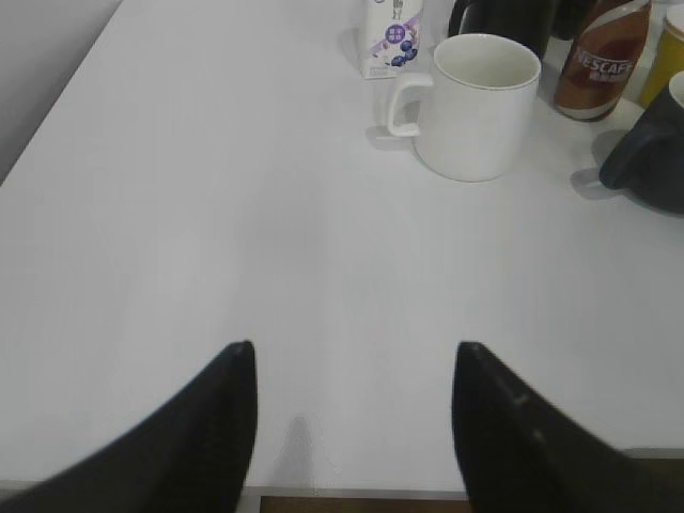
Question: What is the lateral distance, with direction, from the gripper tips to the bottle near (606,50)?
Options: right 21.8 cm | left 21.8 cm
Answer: right 21.8 cm

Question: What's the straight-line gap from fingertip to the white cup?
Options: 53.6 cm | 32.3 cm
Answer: 32.3 cm

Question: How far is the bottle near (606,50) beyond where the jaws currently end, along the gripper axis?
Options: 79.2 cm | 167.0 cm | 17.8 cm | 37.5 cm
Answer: 37.5 cm

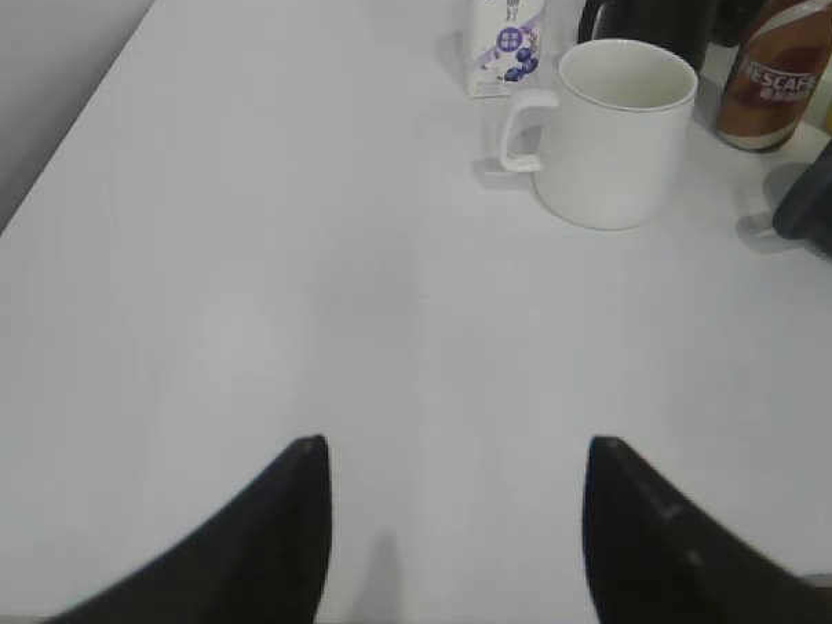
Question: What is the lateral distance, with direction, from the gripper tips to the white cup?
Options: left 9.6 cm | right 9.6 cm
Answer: right 9.6 cm

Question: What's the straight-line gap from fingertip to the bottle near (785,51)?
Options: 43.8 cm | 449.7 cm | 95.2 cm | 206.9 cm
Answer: 43.8 cm

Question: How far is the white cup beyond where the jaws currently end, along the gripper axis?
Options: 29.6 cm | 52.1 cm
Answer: 29.6 cm

